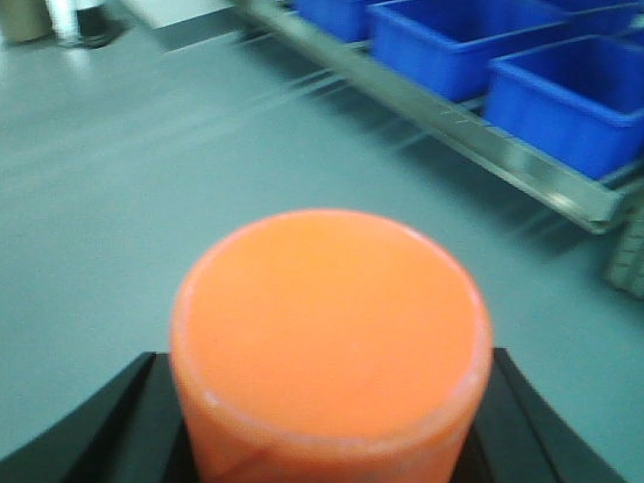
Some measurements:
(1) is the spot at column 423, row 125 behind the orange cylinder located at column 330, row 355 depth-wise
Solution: Yes
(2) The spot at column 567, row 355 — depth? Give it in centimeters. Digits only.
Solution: 137.3
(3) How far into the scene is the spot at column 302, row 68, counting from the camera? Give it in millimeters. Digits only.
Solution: 2361
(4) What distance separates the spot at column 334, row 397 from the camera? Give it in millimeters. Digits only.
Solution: 84
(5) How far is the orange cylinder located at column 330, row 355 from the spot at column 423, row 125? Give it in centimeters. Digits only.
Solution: 155.6
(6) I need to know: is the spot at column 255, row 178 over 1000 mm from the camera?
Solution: Yes
